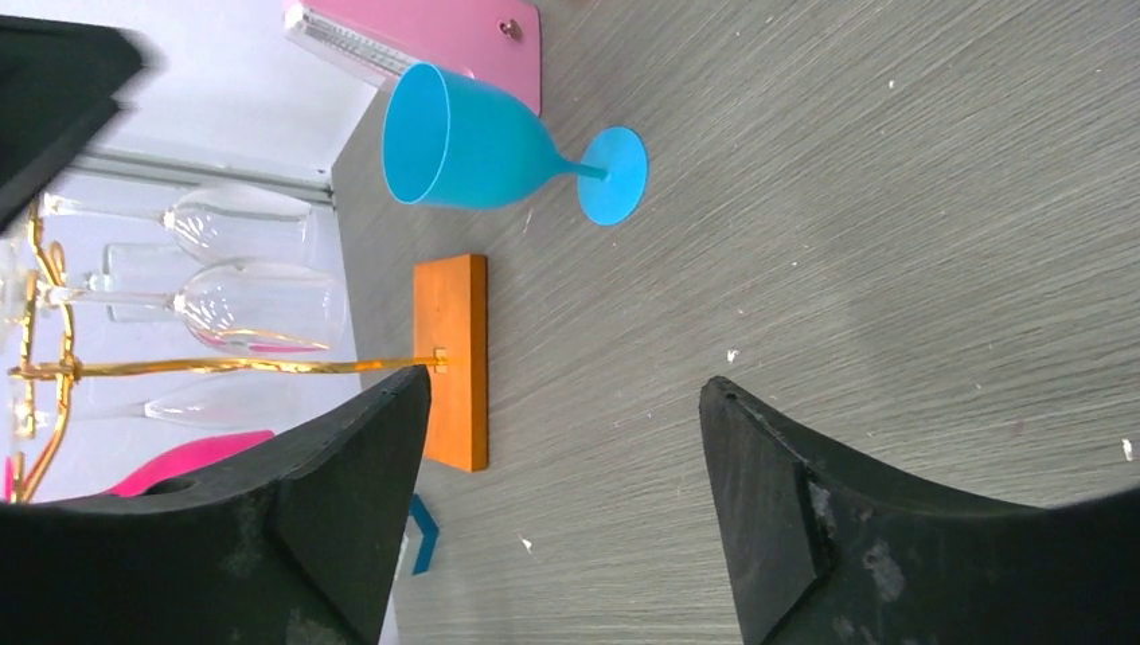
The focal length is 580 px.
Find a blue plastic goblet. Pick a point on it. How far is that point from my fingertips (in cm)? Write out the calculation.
Where the fingertips would meet: pixel (561, 390), depth ≈ 14.9 cm
Blue plastic goblet: pixel (468, 153), depth ≈ 32.0 cm
Forward = object depth - fingertip depth = 32.0 - 14.9 = 17.1 cm
Right of the fingertips ≈ -5.5 cm
Down from the fingertips ≈ -11.1 cm
Straight-line distance = sqrt(forward^2 + right^2 + down^2) = sqrt(17.1^2 + (-5.5)^2 + (-11.1)^2) = 21.1 cm
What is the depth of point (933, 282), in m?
0.281
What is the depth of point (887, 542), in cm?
6.4
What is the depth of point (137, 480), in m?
0.430
